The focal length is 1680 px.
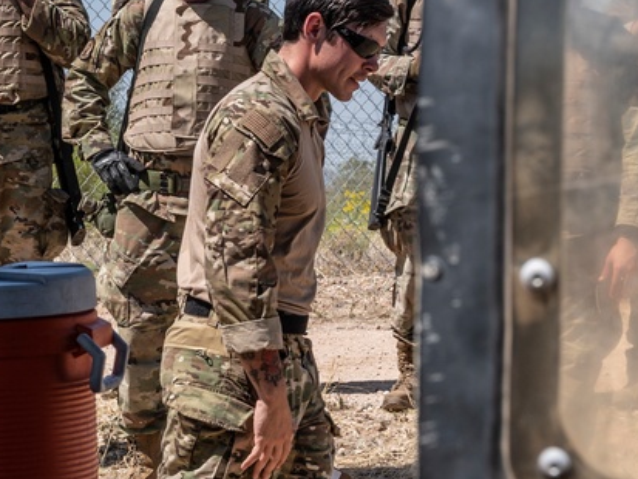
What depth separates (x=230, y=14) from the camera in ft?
20.8

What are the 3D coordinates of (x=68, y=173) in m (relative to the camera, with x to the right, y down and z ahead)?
(-1.09, -0.29, 7.36)

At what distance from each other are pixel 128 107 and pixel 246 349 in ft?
9.42

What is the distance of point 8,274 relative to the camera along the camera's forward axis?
2.58 m

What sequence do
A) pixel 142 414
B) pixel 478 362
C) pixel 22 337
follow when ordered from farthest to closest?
pixel 142 414
pixel 22 337
pixel 478 362

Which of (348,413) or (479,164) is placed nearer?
(479,164)

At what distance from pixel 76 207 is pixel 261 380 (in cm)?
369

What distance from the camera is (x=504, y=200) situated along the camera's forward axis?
3.54ft

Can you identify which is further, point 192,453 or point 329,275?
point 329,275

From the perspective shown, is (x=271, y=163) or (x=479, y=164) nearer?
(x=479, y=164)

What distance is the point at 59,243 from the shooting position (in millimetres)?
7382

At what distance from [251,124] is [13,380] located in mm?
1397

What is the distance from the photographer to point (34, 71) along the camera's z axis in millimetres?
7200

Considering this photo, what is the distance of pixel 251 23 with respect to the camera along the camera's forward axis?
20.9 ft

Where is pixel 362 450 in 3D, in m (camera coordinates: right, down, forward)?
(0.21, 1.01, 8.06)

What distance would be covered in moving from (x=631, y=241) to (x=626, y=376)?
0.09 meters

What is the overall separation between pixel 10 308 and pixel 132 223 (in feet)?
12.3

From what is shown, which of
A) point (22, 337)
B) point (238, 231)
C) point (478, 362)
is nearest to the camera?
point (478, 362)

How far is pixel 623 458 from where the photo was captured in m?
1.09

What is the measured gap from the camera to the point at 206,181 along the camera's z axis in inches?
152

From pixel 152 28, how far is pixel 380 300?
680 cm

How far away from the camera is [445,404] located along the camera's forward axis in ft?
3.56

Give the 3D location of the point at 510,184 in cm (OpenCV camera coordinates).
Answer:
(12, -4, 108)
